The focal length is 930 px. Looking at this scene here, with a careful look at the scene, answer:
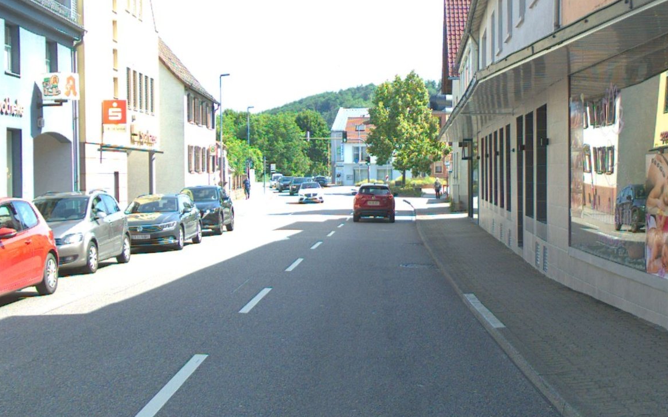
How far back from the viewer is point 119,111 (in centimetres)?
3282

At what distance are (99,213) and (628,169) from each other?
37.4ft

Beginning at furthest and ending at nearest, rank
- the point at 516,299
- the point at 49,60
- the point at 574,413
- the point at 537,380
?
1. the point at 49,60
2. the point at 516,299
3. the point at 537,380
4. the point at 574,413

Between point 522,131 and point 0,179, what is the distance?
42.6ft

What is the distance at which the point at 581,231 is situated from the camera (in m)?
13.1

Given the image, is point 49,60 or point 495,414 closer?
point 495,414

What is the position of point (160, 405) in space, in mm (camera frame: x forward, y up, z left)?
(6740, -1343, 1238)

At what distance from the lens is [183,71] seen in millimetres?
57968

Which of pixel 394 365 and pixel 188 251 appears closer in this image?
pixel 394 365

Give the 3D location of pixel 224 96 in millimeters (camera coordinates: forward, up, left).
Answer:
(60837, 6907, 7066)

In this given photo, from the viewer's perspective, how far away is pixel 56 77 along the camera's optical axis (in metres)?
26.7

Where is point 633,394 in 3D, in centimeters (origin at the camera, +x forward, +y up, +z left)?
(658, -127, -214)

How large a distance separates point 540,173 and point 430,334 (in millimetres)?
7034

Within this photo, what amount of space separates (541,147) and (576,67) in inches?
182

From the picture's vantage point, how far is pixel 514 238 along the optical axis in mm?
20890

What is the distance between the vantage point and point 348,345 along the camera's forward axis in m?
9.49

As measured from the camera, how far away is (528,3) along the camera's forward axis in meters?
18.0

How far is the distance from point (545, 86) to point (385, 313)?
5.05 meters

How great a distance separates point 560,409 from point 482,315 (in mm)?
4811

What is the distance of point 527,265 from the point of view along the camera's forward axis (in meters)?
17.2

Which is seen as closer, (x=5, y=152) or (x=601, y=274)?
(x=601, y=274)

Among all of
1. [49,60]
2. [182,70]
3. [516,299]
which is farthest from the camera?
[182,70]

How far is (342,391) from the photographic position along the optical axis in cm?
725
